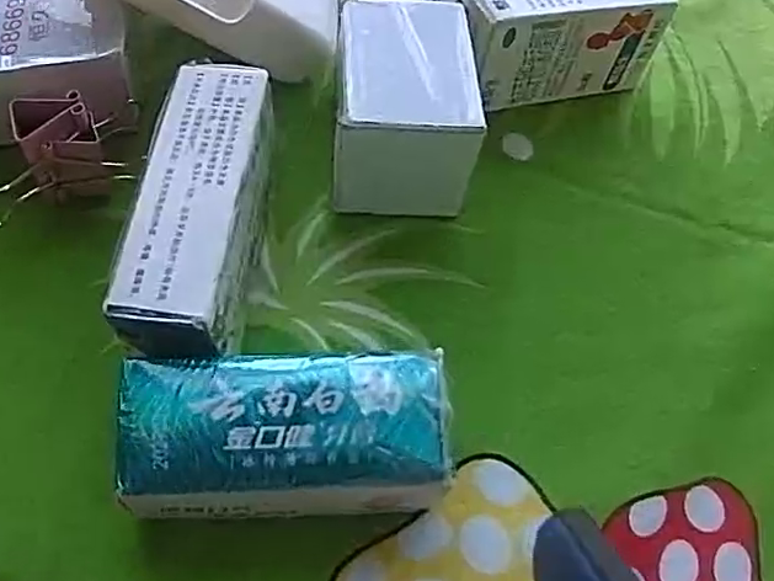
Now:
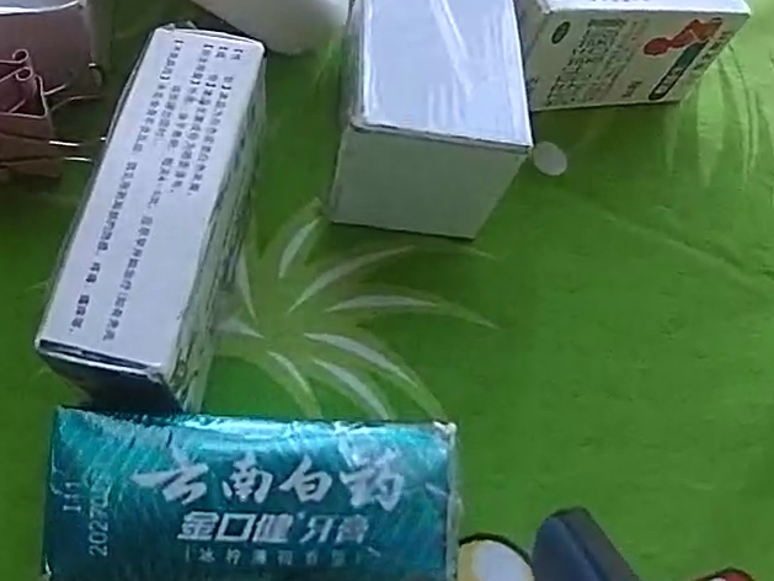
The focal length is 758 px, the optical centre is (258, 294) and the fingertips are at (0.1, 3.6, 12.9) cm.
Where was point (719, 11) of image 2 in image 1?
[648, 4]
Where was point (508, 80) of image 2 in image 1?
[463, 80]
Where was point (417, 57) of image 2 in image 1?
[390, 70]
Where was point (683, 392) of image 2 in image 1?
[652, 327]
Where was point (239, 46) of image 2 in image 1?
[248, 73]
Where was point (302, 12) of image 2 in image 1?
[299, 47]
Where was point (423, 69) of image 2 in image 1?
[396, 80]
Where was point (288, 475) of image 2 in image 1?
[309, 394]
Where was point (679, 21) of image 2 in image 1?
[613, 16]
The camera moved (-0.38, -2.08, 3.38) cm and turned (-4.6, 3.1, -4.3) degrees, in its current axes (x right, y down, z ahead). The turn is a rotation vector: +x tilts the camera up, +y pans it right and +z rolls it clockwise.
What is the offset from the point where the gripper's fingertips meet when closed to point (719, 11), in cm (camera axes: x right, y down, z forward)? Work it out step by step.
Match in image 1: (648, 4)
Lens distortion: too large to triangulate
Depth by eye ≈ 15.0 cm
Right of the camera ≈ 11.2 cm
Down from the camera ≈ -6.9 cm
From the fingertips = (right, down, depth) - fingertips = (11.2, -6.9, 15.0) - (0.1, 3.6, 12.9) = (11.1, -10.5, 2.1) cm
Between the fingers? no
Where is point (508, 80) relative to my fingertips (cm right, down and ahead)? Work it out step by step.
Match in image 1: (463, 80)
Lens distortion: large, but it has little effect on this depth
With the camera's turn undone = (463, 80) rotated by (4.6, -3.1, 4.3) degrees = (442, 31)
Shift in x = 442 - 508 = -66 px
Pixels from centre = 442 - 258 = 184 px
Depth = (focal length · move right - pixels from centre · move ahead) / shift = (758 · (-0.38) - 184 · 3.38) / (-66) = (-288.04 - 621.92) / (-66) = -909.96 / (-66) = 13.8 cm
Right of the camera ≈ 4.9 cm
Down from the camera ≈ -4.2 cm
From the fingertips = (right, down, depth) - fingertips = (4.9, -4.2, 13.8) - (0.1, 3.6, 12.9) = (4.8, -7.8, 0.9) cm
Between the fingers? no
